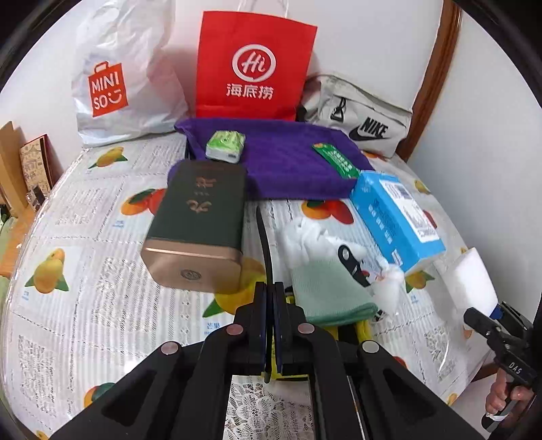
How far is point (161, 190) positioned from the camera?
0.832 ft

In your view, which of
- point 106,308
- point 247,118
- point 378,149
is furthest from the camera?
point 378,149

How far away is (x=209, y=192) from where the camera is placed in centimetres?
17.8

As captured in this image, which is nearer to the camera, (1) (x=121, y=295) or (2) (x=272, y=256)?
(1) (x=121, y=295)

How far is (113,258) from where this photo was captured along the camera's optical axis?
0.590 feet

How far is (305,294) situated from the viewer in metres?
0.170

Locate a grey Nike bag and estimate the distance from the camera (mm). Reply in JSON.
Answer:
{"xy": [358, 114], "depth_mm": 406}

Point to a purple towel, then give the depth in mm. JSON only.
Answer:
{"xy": [288, 162], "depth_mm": 347}

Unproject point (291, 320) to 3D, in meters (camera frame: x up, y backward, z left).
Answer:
(-0.037, -0.085, -0.010)

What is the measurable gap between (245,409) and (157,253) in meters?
0.142

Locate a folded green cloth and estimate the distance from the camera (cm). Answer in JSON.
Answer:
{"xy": [325, 290], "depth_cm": 16.9}

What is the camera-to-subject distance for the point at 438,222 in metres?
0.358

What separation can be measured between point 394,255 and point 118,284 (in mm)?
322

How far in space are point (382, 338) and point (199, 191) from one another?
0.240 m

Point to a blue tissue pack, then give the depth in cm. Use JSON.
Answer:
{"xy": [396, 216], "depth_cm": 22.8}

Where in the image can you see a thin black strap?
[265,244]

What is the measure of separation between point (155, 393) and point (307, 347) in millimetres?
56

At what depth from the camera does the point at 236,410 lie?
0.398ft

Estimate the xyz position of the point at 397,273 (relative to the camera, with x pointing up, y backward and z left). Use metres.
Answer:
(-0.044, -0.200, -0.146)

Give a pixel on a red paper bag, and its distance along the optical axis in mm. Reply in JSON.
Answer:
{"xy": [254, 68], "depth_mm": 313}

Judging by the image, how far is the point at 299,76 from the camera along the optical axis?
1.110ft

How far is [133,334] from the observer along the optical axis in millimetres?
140

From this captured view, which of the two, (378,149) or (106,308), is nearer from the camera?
(106,308)
